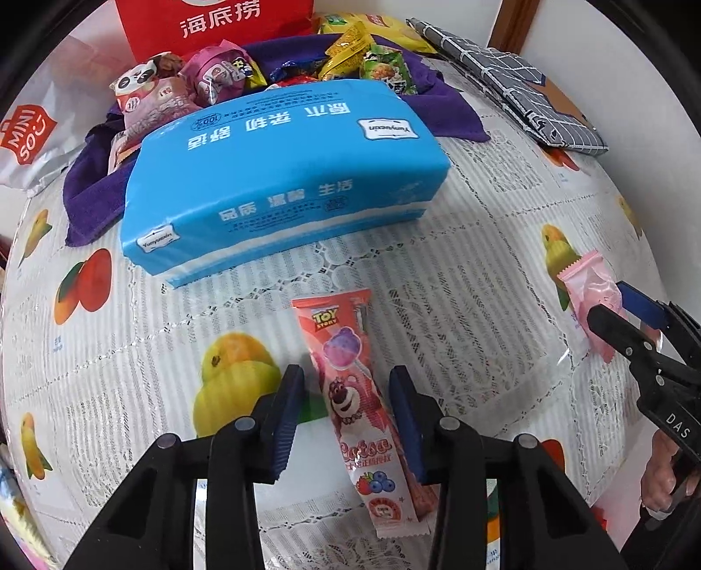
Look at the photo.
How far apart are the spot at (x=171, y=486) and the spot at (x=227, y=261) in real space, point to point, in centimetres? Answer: Roughly 11.1 centimetres
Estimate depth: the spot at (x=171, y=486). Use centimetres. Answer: Roughly 4.6 centimetres
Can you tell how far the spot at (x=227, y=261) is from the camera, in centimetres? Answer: Roughly 13.1 centimetres
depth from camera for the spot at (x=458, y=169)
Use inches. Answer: Roughly 7.0 inches
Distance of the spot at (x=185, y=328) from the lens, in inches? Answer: Roughly 5.1 inches
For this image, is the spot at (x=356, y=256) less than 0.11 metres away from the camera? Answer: No
